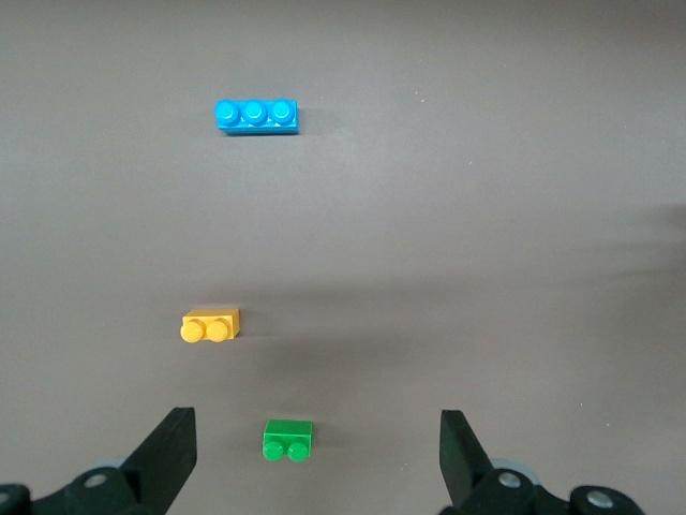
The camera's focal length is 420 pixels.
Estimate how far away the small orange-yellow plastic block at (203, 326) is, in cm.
50.8
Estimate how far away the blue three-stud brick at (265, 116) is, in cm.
48.1
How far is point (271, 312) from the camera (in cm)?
56.5
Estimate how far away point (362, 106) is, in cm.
53.1
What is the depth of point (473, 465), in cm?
11.5
